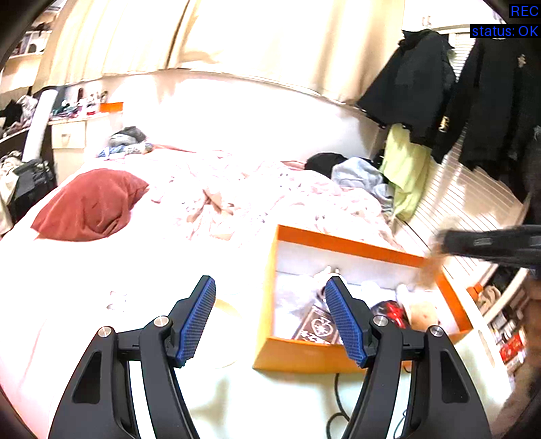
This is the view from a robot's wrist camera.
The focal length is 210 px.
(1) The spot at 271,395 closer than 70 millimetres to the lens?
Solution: No.
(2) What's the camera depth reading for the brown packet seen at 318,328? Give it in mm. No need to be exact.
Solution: Approx. 171 millimetres.
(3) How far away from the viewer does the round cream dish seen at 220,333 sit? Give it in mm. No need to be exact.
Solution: Approx. 174 millimetres.
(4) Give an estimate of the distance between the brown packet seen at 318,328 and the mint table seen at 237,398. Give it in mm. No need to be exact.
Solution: Approx. 96 millimetres.
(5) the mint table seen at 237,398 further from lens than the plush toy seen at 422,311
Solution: No.
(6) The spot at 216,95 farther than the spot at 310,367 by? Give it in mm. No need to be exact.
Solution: Approx. 974 millimetres.
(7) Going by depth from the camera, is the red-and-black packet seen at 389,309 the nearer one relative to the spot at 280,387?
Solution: No.
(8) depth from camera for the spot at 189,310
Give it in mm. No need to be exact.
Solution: Approx. 79 millimetres.
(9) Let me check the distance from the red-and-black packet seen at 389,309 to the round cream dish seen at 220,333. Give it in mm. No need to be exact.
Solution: Approx. 182 millimetres.
